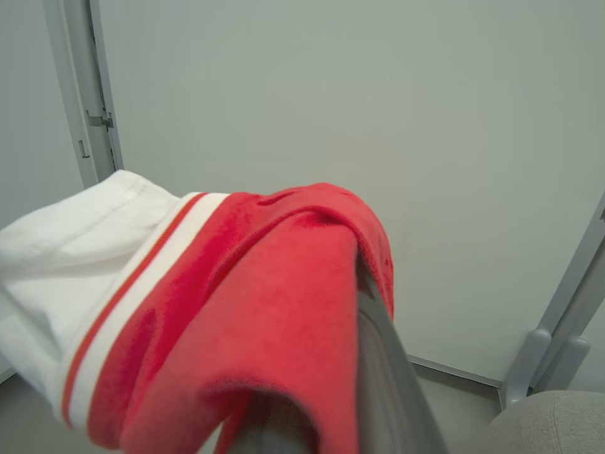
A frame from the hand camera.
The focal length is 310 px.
1. How far is the spot at pixel (226,158) from where the picture was taken?
69.3 cm.
2. Report the depth value at the spot at pixel (437,268).
59.1 cm.
3. how far apart the spot at pixel (362,123) and the spot at pixel (176,188)
47.7 cm.
4. How far from the camera would you say the spot at pixel (452,164) is?
51.9 cm.
5. Say the depth of the spot at pixel (311,34).
53.4 cm.
6. Need depth of the spot at pixel (176,188) from the camera.
78.1 cm.
7. What distance separates the spot at pixel (362,123) from the camera?
55.5 cm.
